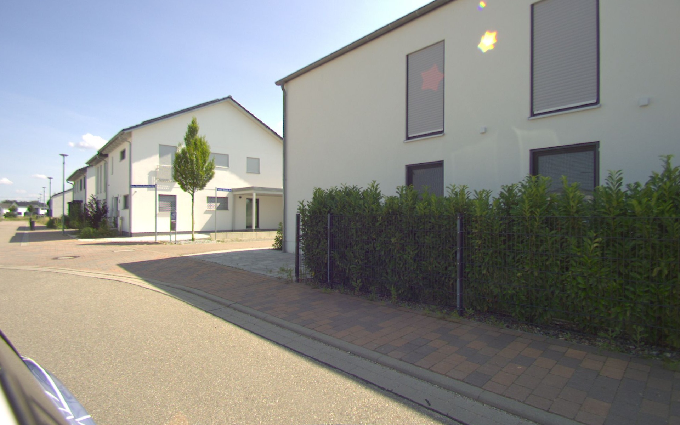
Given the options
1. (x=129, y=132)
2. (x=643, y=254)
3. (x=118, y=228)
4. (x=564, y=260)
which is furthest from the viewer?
(x=118, y=228)

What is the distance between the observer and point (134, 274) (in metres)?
8.79

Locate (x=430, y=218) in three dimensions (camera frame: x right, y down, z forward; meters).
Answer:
(1.38, 0.10, 5.12)

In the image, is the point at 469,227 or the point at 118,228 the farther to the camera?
the point at 118,228

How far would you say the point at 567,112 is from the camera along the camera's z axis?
6168 millimetres

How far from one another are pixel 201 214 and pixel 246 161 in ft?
16.2

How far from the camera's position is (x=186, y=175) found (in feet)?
59.6

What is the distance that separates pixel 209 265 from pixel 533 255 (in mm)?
8191

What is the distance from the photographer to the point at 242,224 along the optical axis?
25.4 m

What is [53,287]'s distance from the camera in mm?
7406

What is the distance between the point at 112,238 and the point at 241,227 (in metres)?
7.89

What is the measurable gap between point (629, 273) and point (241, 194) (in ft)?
73.1

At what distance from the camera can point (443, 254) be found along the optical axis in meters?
5.00

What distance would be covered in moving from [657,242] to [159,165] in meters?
23.3

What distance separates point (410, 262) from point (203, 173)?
1621cm

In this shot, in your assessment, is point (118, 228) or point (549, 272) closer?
point (549, 272)

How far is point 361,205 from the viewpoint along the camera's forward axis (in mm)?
6243

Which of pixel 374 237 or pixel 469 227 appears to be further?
pixel 374 237

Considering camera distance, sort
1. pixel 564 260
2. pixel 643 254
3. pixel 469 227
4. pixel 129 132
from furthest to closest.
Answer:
pixel 129 132 → pixel 469 227 → pixel 564 260 → pixel 643 254

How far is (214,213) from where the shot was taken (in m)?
24.0

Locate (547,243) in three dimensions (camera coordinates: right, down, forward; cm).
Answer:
(249, 37, 414)

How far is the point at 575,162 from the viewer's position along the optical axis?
617 cm

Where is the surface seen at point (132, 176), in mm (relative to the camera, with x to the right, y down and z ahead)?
(-11906, -1976, 20776)
